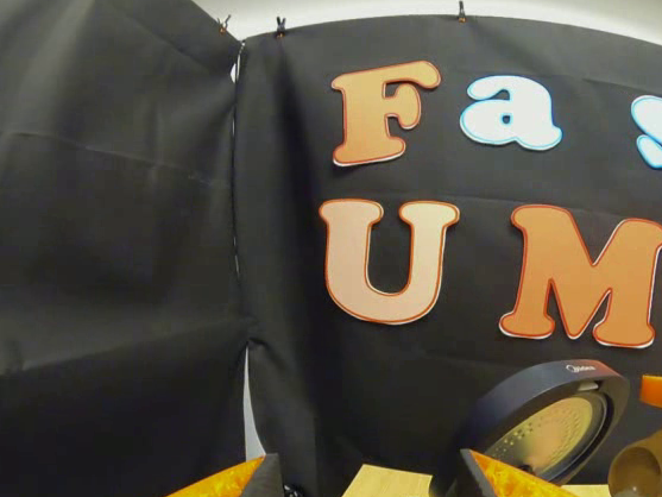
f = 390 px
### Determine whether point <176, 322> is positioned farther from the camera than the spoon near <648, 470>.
Yes

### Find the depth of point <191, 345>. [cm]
76.1 cm

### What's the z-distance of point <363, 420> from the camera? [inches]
33.9 in

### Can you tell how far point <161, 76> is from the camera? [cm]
72.5 cm

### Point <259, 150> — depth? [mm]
984 mm

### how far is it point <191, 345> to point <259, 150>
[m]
0.587 m

